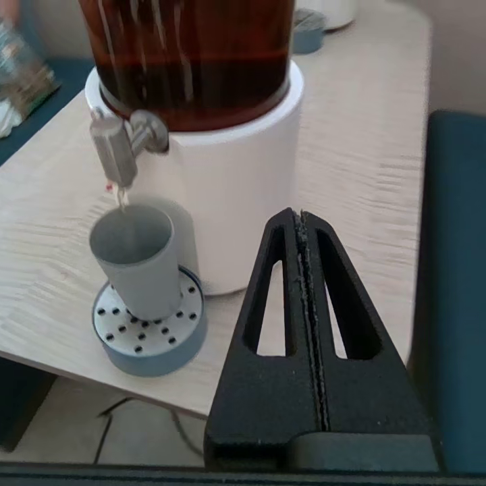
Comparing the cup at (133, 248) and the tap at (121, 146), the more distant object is the cup.
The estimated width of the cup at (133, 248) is 6.7 cm.
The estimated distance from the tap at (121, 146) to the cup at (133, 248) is 13.2 cm.
